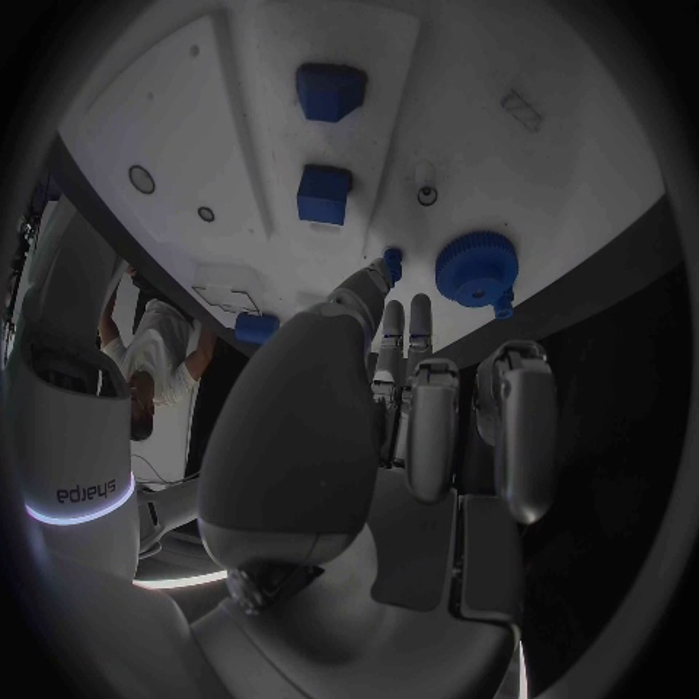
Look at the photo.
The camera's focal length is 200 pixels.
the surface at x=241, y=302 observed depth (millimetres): 177
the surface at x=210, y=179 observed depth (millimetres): 73
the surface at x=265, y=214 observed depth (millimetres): 103
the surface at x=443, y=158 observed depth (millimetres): 65
